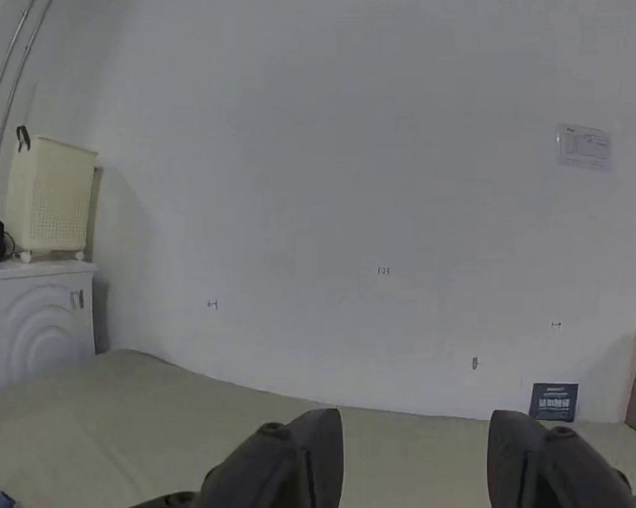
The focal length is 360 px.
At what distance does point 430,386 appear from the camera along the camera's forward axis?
1.100 m

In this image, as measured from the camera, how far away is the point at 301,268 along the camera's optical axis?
123.9cm

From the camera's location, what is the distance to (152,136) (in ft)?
4.838

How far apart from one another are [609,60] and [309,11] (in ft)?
3.915

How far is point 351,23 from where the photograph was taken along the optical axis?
47.13 inches

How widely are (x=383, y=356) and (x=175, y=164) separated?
1.114m

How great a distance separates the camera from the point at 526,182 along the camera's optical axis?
3.299 ft

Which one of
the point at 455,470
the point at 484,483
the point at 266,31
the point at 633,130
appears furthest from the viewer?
the point at 266,31

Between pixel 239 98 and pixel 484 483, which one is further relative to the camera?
pixel 239 98

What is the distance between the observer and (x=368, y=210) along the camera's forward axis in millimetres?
1170

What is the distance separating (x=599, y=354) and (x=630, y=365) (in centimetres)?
14.6

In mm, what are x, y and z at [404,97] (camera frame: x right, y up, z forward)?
(274, 545, 1134)

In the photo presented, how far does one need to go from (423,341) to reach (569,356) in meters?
0.513

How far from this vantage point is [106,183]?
1.562m

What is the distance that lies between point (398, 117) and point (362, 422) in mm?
1004

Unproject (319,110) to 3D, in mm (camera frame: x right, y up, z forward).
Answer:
(-13, 510, 1228)

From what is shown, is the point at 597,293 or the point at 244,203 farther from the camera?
the point at 244,203

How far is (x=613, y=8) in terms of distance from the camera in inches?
33.64

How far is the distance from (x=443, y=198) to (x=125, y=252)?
135.0cm

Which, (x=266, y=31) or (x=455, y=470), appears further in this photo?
(x=266, y=31)

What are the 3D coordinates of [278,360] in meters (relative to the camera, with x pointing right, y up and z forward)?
(-0.155, -0.379, 1.262)

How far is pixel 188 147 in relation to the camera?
1.403 metres

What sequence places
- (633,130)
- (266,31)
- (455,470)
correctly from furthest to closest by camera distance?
(266,31) > (633,130) > (455,470)
